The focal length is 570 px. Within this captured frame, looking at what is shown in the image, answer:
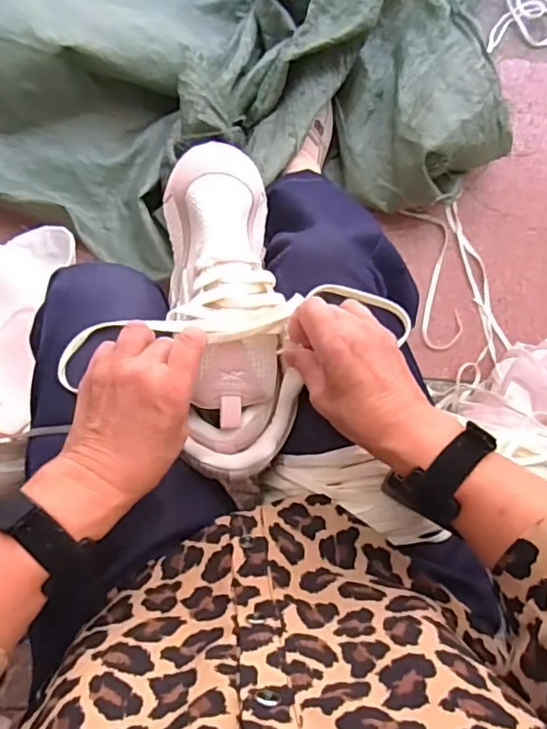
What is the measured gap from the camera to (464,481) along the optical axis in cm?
31.9

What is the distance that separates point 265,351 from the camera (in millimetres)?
446

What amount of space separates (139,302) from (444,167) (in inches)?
20.86

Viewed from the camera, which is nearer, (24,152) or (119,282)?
(119,282)

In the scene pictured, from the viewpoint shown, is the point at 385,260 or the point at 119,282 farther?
the point at 385,260

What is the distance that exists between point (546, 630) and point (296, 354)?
9.36 inches

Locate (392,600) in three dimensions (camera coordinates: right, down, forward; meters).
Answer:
(0.070, 0.139, 0.323)

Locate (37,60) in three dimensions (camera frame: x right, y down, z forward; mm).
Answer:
(-282, -360, 739)

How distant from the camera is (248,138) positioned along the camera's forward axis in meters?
0.839

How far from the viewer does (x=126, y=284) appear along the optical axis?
44.3 cm

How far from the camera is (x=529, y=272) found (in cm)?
90.9

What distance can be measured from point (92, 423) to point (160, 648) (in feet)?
0.450

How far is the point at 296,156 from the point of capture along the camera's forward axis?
0.762 metres

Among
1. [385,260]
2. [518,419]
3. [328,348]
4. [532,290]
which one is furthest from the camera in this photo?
[532,290]

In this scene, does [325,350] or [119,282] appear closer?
[325,350]

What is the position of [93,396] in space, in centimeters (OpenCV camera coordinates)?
(-11.1, 2.1, 35.8)

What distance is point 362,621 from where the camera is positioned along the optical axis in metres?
0.306

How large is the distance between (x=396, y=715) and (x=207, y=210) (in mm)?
353

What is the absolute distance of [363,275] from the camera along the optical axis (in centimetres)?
46.6

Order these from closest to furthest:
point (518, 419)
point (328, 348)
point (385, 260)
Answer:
point (328, 348) → point (385, 260) → point (518, 419)

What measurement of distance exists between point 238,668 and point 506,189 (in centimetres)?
86.5

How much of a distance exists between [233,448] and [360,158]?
1.808ft

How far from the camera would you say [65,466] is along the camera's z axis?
1.098 ft
